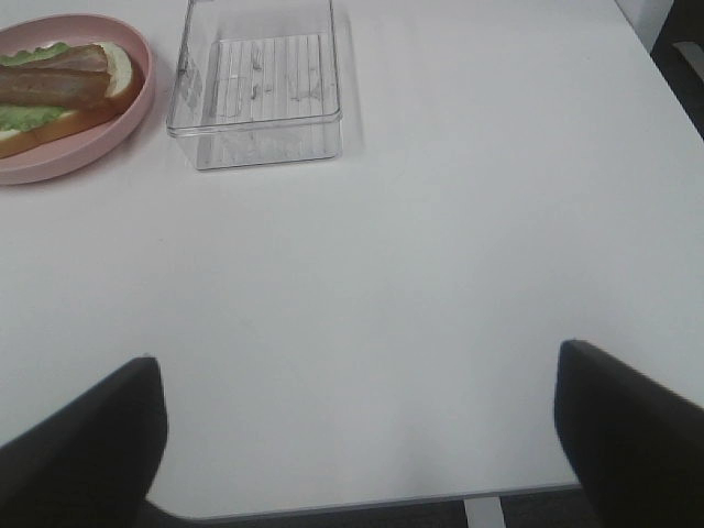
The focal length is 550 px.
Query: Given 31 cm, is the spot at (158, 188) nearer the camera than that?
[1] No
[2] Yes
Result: [1]
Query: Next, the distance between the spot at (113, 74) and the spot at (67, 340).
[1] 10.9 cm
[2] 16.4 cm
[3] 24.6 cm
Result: [3]
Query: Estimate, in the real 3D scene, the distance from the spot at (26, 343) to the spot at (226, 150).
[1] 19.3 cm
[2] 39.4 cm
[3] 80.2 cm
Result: [1]
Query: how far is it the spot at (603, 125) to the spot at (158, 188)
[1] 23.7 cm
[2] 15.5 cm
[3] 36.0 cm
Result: [3]
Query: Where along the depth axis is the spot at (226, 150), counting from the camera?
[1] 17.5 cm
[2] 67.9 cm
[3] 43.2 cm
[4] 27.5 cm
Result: [3]
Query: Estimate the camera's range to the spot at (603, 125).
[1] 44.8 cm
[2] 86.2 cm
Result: [1]
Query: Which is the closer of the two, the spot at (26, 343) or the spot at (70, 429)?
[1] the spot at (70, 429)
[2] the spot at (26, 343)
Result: [1]
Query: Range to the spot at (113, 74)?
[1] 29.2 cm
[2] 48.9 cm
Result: [2]
